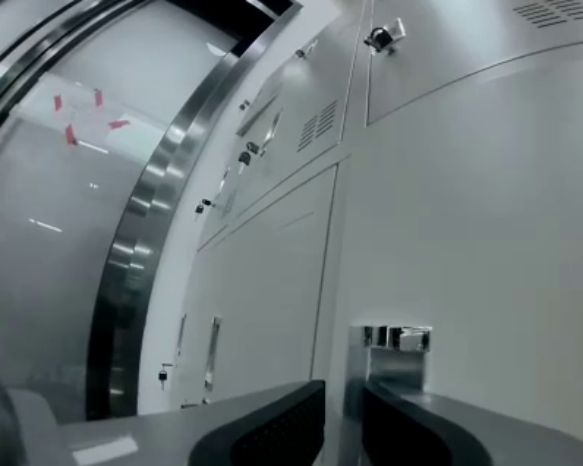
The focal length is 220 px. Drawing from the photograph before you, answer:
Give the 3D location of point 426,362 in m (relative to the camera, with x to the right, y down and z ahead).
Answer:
(0.068, 0.066, 0.086)

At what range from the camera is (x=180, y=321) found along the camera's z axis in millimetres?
558

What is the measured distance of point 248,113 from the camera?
0.853 meters

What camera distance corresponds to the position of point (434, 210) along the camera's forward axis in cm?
11.1

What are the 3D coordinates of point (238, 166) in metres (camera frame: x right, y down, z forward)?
(-0.145, -0.179, 0.616)

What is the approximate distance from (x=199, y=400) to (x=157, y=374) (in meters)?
0.334

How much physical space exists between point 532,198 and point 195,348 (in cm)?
48.4

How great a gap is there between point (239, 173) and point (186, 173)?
29.7 cm

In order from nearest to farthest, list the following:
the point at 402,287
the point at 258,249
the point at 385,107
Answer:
the point at 402,287 → the point at 385,107 → the point at 258,249

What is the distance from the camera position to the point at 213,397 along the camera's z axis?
0.825 feet

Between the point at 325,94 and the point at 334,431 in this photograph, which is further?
the point at 325,94

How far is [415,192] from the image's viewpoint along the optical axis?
0.127 m

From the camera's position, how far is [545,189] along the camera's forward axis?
0.063 metres

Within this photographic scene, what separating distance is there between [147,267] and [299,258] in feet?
1.949

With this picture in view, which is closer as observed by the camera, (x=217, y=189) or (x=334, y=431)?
(x=334, y=431)

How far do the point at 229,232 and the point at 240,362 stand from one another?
0.855ft

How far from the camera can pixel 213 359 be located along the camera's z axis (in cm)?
28.7

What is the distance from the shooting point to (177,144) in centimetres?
83.1

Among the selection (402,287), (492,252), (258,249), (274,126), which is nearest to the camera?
(492,252)

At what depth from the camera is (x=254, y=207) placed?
368 millimetres

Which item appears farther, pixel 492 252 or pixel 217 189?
pixel 217 189

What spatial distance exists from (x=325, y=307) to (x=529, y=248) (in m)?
0.129

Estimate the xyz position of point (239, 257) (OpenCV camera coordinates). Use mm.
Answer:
(-77, 34, 334)
